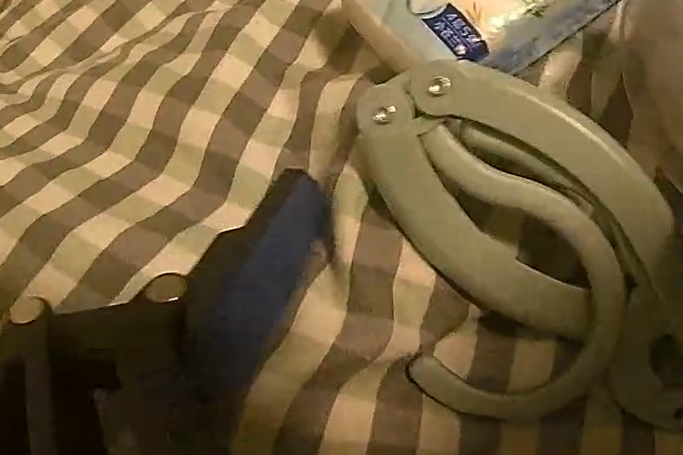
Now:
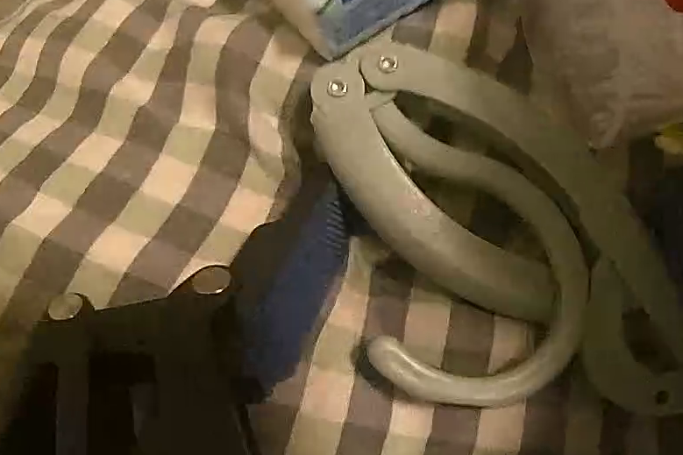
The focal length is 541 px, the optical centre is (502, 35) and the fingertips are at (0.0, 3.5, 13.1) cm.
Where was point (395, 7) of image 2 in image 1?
[509, 69]
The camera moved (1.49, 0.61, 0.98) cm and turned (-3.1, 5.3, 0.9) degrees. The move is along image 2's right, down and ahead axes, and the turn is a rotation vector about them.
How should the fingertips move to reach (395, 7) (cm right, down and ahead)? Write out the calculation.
Match in image 1: (509, 69)
Lens distortion: small
With the camera's turn undone = (509, 69) rotated by (3.1, -5.3, -0.9) degrees = (459, 40)
Parallax in x = 459 - 395 = 64 px
Pixels from centre = 459 - 502 = -43 px
Depth = (focal length * move right - pixels from centre * move ahead) / parallax = (541 * 1.49 - (-43) * 0.98) / 64 = (806.09 - (-42.14)) / 64 = 848.23 / 64 = 13.3 cm
Right of the camera = (x - centre x) * depth / focal length = (395 - 502) * 13.3 / 541 = -2.6 cm
Down from the camera = (y - centre y) * depth / focal length = (7 - 35) * 13.3 / 541 = -0.7 cm
Offset = (right, down, depth) - fingertips = (-2.6, -0.7, 13.3) - (0.0, 3.5, 13.1) = (-2.6, -4.2, 0.2) cm
Between the fingers? no
